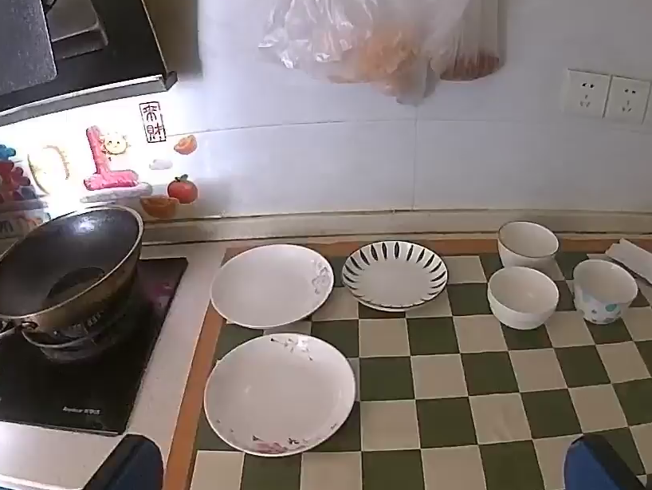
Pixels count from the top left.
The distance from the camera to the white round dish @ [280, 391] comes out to 660 millimeters.
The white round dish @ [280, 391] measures 203 millimeters across.
